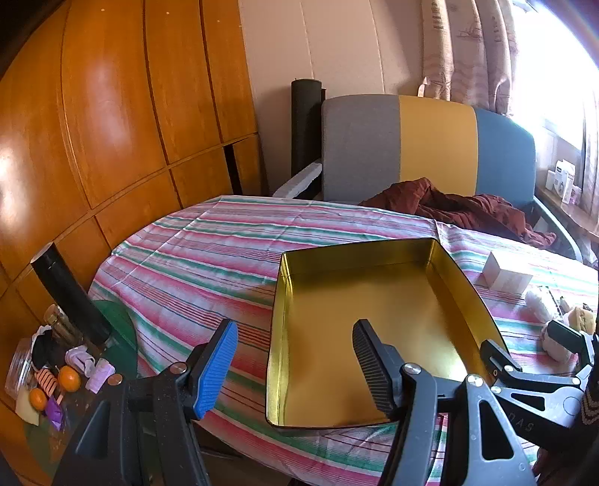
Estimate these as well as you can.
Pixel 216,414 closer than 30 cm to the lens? Yes
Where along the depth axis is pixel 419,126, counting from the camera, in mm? It's 768 mm away.
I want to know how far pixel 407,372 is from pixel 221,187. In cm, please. Close to 121.9 cm.
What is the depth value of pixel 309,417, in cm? I'd say 20.9 cm.
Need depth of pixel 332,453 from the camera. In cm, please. 17.1 cm or so.
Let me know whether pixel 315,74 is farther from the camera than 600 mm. Yes
